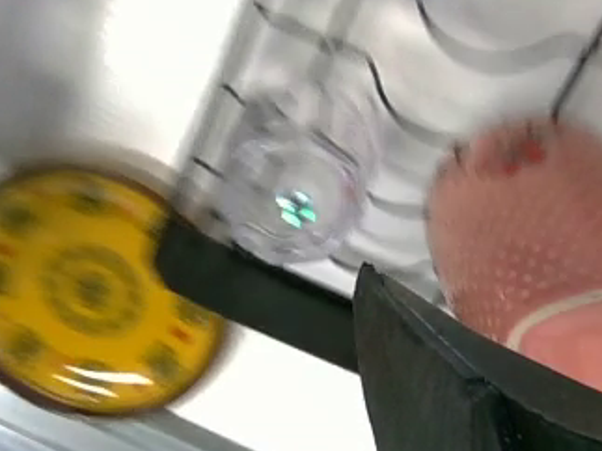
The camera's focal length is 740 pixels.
If the gripper moved a little to the right in this view, would it get closer to the mug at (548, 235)?
yes
If someone blew on the mug from the side facing away from the middle of the photo, which way would it drift in the image, right or left?
left
